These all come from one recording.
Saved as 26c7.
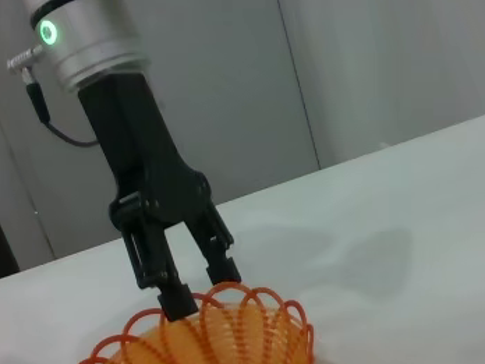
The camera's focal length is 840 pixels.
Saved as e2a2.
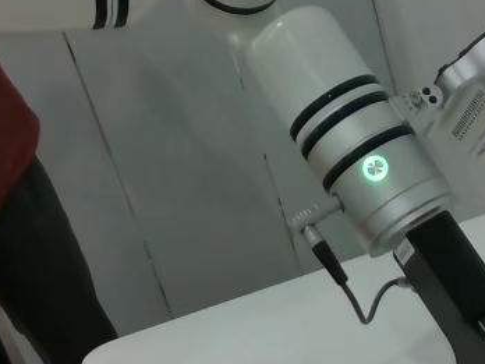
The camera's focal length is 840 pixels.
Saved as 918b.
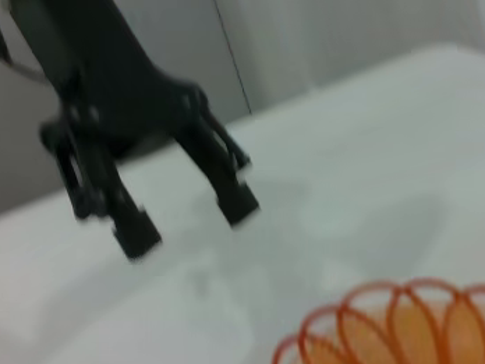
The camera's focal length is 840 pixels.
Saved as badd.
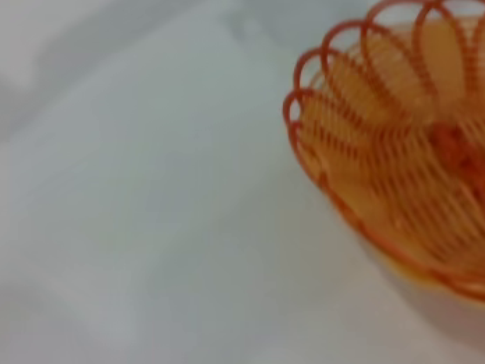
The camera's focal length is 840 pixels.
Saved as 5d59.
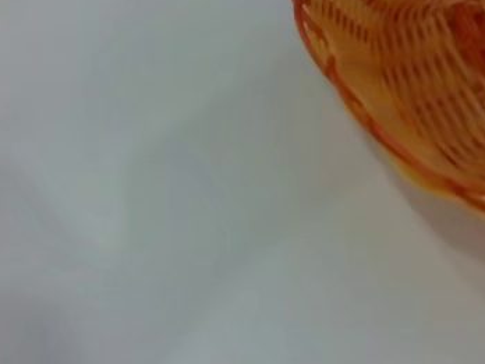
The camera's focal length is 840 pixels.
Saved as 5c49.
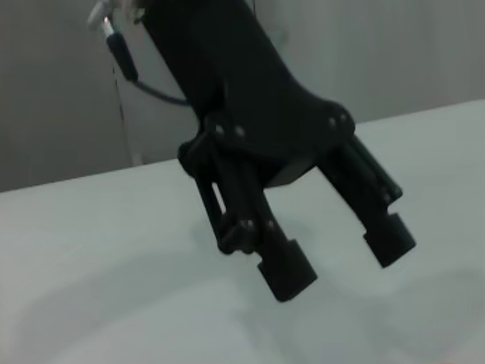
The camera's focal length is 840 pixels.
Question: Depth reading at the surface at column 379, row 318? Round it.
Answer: 55 cm

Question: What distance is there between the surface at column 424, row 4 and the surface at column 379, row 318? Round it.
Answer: 84 cm

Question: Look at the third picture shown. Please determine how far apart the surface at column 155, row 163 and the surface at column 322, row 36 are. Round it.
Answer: 85 cm

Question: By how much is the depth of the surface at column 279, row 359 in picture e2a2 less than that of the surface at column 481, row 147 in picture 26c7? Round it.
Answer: 13 cm

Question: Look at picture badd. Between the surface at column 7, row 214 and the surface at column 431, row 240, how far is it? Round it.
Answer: 24 cm

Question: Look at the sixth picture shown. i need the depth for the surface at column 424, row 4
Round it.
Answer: 129 cm

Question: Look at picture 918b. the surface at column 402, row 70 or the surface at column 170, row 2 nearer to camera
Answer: the surface at column 402, row 70

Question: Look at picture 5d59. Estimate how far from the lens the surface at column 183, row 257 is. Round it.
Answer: 33 cm

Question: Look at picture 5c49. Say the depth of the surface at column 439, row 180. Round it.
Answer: 73 cm

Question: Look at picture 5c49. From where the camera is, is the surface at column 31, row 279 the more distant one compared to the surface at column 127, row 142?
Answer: no

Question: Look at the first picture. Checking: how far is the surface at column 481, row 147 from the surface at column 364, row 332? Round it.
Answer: 33 cm

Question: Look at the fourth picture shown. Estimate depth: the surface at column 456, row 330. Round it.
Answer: 33 cm

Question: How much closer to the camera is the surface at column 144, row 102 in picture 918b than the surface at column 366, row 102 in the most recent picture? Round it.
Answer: 120 cm

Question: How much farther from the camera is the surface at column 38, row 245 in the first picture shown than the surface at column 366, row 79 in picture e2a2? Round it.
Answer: 186 cm

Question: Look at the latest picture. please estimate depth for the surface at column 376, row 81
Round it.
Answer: 153 cm

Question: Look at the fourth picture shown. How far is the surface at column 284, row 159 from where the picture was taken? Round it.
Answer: 44 cm

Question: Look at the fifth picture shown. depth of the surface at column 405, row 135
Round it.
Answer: 29 cm

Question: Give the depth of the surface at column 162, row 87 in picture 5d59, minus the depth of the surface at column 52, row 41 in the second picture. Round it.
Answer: -174 cm

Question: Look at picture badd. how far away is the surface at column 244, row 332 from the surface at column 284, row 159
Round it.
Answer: 11 cm

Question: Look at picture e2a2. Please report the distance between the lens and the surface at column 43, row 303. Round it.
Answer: 141 cm

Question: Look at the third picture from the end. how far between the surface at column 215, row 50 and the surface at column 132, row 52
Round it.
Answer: 6 cm

